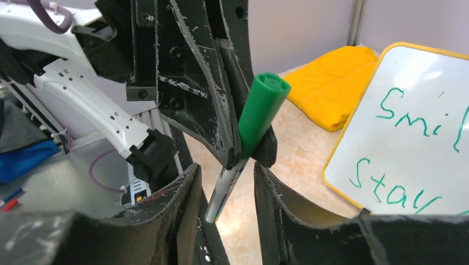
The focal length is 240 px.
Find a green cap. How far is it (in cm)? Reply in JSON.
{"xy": [271, 88], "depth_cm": 7.6}
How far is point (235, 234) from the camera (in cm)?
45.4
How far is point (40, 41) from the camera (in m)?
0.320
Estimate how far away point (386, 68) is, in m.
0.391
